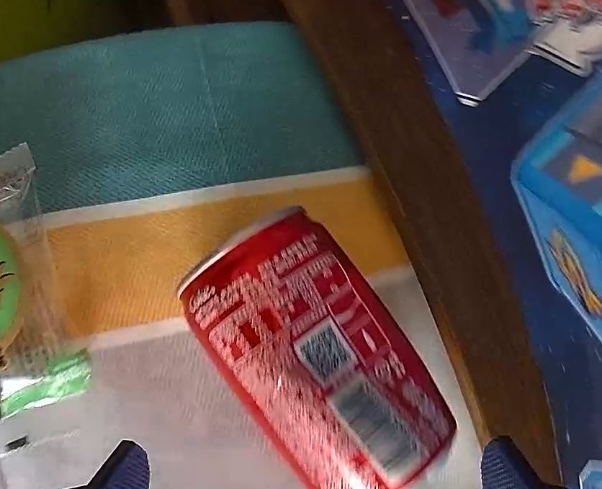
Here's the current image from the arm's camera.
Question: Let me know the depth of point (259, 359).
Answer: 11.8 cm

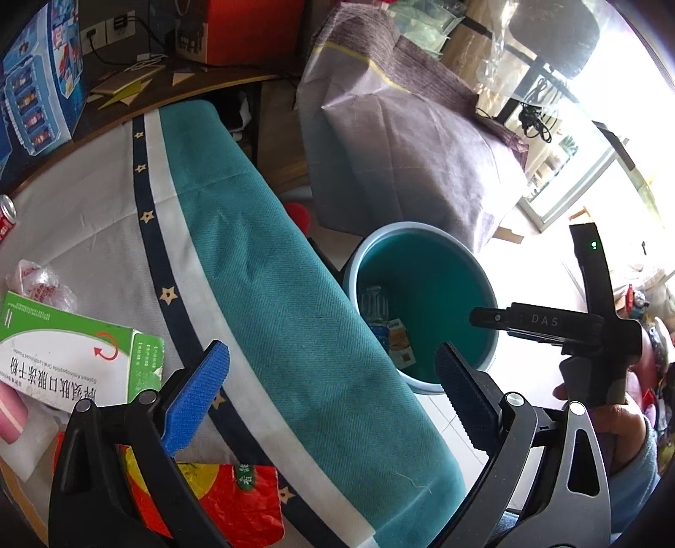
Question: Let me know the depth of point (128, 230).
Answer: 19.4 cm

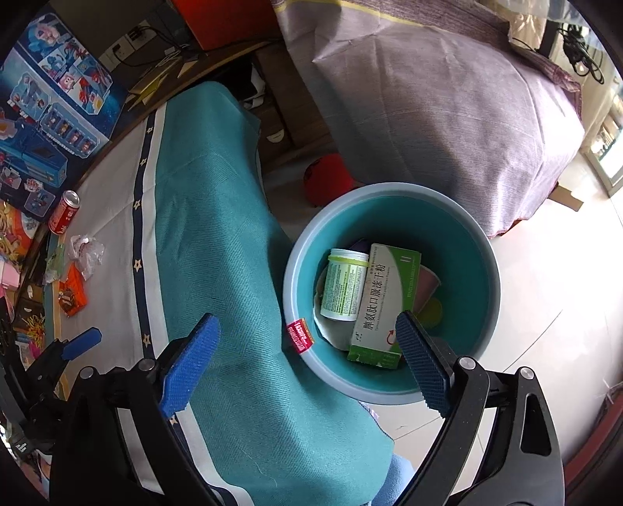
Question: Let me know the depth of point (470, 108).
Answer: 20.8 cm

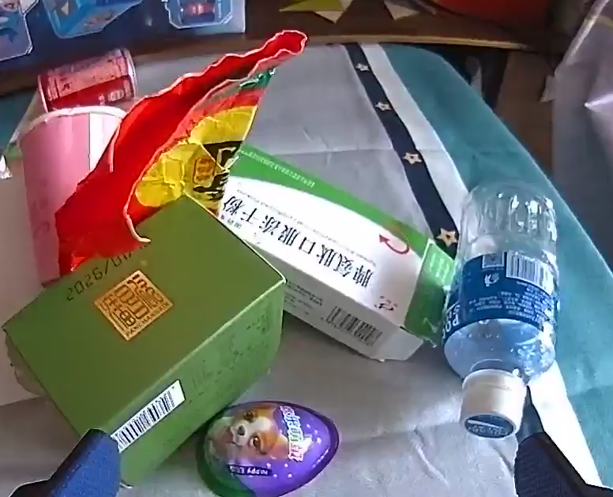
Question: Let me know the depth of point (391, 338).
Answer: 25.1 cm

